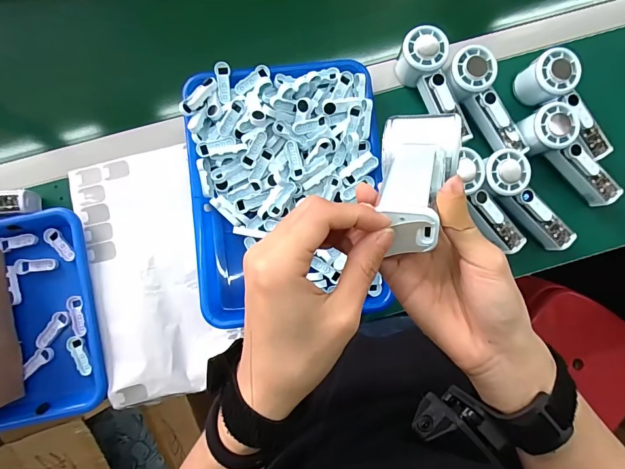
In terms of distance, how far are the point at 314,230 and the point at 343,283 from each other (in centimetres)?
3.3

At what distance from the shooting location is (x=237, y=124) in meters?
0.484

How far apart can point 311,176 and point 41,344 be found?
407 millimetres

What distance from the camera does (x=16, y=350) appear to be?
470 millimetres

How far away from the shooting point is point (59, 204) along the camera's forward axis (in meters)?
0.513

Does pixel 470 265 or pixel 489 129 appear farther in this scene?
pixel 489 129

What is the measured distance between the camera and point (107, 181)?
51.3 cm

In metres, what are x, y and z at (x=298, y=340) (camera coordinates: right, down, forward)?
(-0.007, 0.051, 0.181)

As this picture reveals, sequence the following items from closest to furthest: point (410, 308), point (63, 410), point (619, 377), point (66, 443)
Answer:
point (410, 308) → point (63, 410) → point (66, 443) → point (619, 377)

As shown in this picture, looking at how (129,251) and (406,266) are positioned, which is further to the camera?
(129,251)

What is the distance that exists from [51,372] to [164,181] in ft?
0.932

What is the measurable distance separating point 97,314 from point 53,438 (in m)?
0.396

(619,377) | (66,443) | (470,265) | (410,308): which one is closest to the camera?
(470,265)

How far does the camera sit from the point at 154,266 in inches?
19.65

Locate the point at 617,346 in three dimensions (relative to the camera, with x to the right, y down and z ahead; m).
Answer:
(0.657, 0.240, 0.817)

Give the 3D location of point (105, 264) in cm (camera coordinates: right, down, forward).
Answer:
(-27.0, 3.9, 49.1)

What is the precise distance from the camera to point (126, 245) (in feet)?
1.634

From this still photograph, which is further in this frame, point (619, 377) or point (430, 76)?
point (619, 377)

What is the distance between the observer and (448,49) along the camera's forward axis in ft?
1.573

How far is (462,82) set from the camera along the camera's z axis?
47.9 centimetres

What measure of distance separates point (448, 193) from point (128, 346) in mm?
439

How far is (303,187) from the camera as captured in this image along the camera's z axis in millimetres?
492

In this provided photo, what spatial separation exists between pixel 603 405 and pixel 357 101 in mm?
831
